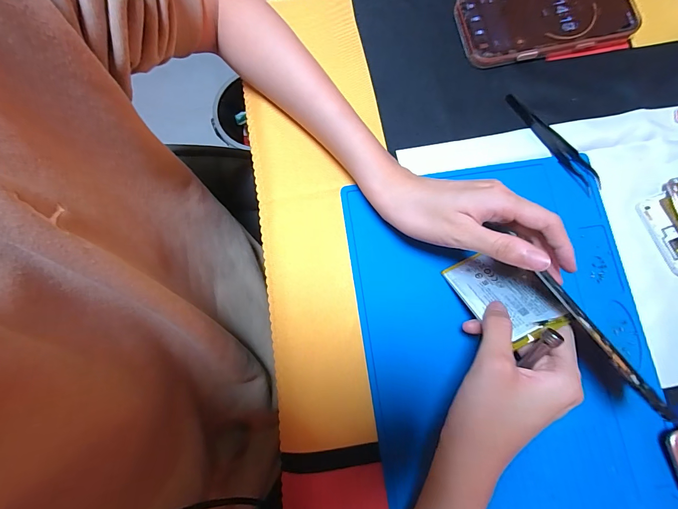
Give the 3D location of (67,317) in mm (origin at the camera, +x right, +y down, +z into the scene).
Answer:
(-160, 37, 194)

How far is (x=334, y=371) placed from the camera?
0.892ft

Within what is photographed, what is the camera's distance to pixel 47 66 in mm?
178

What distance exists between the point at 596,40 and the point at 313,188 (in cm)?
30.5

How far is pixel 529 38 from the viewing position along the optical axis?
0.314m

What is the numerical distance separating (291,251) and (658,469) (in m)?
0.333

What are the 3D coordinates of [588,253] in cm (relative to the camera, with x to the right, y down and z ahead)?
(21.7, -0.1, 28.5)

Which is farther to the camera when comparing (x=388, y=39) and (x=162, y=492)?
(x=388, y=39)

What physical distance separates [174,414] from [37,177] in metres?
0.212

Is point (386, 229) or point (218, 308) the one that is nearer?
point (386, 229)

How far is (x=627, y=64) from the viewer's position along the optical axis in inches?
12.68

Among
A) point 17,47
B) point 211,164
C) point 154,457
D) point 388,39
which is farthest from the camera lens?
point 211,164

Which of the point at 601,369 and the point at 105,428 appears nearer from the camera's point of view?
the point at 105,428

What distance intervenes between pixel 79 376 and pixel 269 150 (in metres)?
0.226

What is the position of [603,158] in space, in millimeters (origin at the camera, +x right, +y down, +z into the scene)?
(245, -89, 303)

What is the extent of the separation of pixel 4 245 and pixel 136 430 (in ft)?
0.478

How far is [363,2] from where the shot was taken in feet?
1.128

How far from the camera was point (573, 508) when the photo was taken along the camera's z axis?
0.248 m

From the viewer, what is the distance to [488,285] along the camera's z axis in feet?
0.851

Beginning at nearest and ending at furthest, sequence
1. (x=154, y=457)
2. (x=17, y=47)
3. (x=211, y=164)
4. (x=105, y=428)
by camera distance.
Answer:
1. (x=17, y=47)
2. (x=105, y=428)
3. (x=154, y=457)
4. (x=211, y=164)

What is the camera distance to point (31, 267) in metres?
0.176

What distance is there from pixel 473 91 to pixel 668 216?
0.203 metres

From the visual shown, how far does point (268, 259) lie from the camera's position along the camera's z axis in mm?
292
